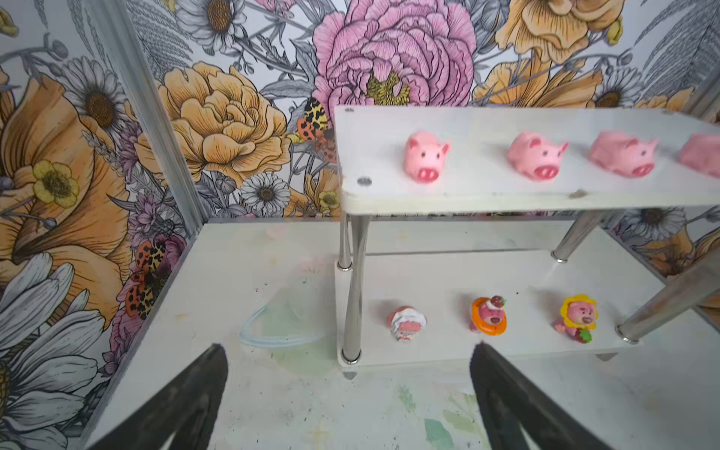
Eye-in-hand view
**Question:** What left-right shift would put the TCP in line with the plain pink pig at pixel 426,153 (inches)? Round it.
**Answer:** right by 2 inches

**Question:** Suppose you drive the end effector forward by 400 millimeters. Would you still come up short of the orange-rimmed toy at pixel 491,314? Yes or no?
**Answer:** no

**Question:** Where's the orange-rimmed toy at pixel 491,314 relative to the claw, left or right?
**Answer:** right

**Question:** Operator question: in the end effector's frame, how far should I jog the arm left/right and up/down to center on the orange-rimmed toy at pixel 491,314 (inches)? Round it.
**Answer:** right by 8 inches, down by 8 inches

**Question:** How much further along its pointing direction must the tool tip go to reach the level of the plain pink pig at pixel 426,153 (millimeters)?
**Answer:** 128 millimeters

